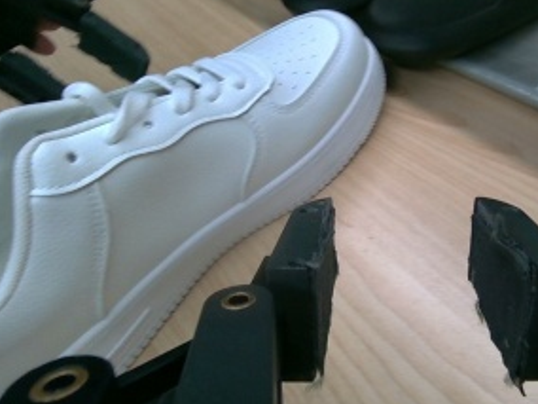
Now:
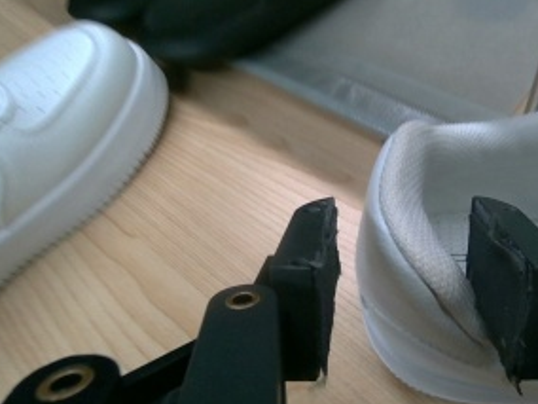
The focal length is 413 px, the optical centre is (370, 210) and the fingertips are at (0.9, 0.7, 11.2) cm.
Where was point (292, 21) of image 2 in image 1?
[520, 25]
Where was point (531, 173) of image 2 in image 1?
out of view
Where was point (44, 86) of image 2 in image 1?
[297, 65]
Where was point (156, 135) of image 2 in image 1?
[371, 128]
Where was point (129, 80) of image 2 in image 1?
[363, 69]
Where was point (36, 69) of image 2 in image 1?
[288, 49]
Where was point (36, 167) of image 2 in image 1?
[283, 144]
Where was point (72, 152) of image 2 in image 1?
[311, 133]
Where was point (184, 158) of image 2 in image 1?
[400, 153]
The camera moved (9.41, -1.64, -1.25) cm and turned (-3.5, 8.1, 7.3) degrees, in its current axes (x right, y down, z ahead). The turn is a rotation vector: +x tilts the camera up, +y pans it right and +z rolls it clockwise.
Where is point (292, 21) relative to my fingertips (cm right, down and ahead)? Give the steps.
In image 1: (520, 25)
Lens distortion: small
Corrected for the turn = (520, 25) rotated by (3.5, -8.1, -7.3) degrees = (435, -13)
Shift in x = 435 - 292 = 143 px
Pixels from centre = 435 - 370 = 65 px
Depth = (focal length * move right - pixels from centre * move ahead) / shift = (413 * 9.41 - 65 * (-1.25)) / 143 = (3886.33 - (-81.25)) / 143 = 3967.58 / 143 = 27.7 cm
Right of the camera = (x - centre x) * depth / focal length = (292 - 370) * 27.7 / 413 = -5.2 cm
Down from the camera = (y - centre y) * depth / focal length = (21 - 210) * 27.7 / 413 = -12.7 cm
Offset = (right, down, depth) - fingertips = (-5.2, -12.7, 27.7) - (0.9, 0.7, 11.2) = (-6.1, -13.4, 16.5) cm
Between the fingers? no
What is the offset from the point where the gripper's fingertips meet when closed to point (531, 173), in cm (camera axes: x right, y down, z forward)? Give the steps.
In image 1: out of view, so can't triangulate
Depth by eye: about 16.1 cm
Right of the camera = (x - centre x) * depth / focal length = (531 - 370) * 16.1 / 413 = 6.3 cm
Down from the camera = (y - centre y) * depth / focal length = (173 - 210) * 16.1 / 413 = -1.4 cm
Offset = (right, down, depth) - fingertips = (6.3, -1.4, 16.1) - (0.9, 0.7, 11.2) = (5.4, -2.1, 4.9) cm
Between the fingers? no
